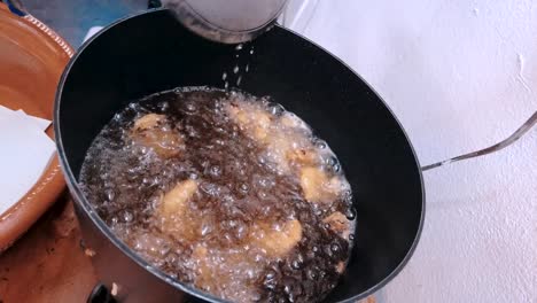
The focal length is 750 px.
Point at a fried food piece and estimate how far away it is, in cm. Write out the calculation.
Location: (179, 211)
Opposite edges: (178, 238), (180, 181)
Apparent size = sqrt((180 - 178)**2 + (238 - 181)**2) = 57 px
Physical size ~ 4.3 cm
Depth = focal length * physical size / apparent size = 750 * 4.3 / 57 = 56.6 cm
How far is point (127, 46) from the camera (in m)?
0.597
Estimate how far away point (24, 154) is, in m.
0.658
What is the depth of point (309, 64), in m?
0.641
